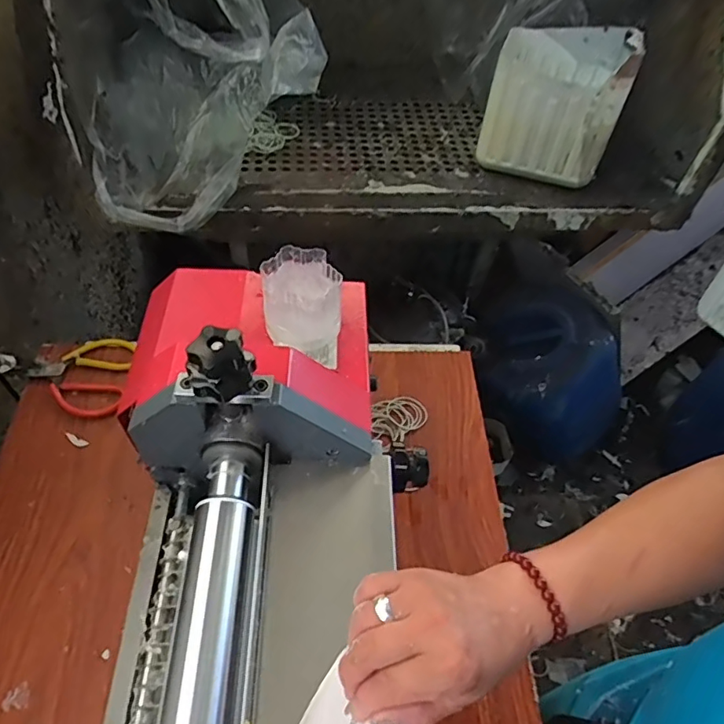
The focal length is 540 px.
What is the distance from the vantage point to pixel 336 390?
47.4 cm

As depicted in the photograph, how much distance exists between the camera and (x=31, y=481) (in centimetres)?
62.4

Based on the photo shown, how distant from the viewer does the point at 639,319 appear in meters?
1.604

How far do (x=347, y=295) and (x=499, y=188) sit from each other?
0.447 metres

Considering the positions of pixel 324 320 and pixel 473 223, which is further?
pixel 473 223

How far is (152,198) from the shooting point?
0.824 m

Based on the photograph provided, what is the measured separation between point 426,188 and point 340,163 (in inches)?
6.16

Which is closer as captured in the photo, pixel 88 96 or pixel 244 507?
pixel 244 507

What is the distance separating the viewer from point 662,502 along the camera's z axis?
390 mm

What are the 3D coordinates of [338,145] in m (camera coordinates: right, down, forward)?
(-0.042, -0.384, 0.968)

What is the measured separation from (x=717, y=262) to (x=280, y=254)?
5.285ft

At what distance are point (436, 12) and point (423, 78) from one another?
11.8 centimetres

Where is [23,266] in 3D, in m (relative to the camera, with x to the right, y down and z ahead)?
(-0.592, -0.166, 0.941)

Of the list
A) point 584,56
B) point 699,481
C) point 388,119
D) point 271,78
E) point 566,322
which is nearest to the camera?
point 699,481

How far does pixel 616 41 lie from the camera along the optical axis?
810 mm

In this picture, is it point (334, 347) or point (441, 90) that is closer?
point (334, 347)

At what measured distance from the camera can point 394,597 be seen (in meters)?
0.335

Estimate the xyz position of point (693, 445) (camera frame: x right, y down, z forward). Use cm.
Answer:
(88.1, 22.3, 143.0)

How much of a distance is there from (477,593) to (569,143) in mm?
728

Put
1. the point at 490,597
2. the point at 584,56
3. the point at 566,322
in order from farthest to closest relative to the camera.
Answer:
the point at 566,322, the point at 584,56, the point at 490,597

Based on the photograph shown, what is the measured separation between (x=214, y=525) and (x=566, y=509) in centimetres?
122.2

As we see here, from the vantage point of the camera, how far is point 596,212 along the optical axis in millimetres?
889

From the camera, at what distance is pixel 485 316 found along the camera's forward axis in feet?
4.392
